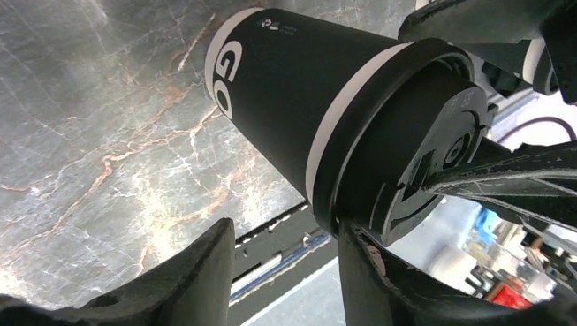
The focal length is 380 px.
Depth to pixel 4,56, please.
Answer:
14.3 centimetres
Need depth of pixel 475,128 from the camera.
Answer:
15.3 centimetres
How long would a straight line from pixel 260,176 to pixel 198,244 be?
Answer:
16.5 centimetres
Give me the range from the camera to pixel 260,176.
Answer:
27.7 centimetres
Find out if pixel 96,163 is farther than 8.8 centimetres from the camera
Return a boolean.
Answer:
True
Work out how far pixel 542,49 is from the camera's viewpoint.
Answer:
22.4 centimetres
